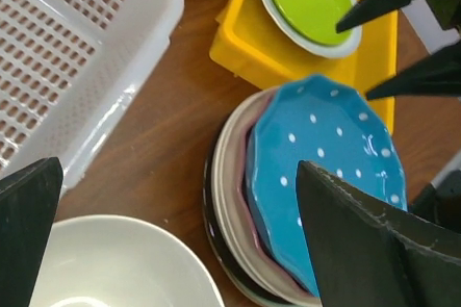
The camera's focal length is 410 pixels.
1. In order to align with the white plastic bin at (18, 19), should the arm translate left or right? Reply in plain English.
Left, that's it.
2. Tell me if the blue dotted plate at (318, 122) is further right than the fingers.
Yes.
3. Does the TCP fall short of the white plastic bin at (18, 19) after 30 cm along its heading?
No.
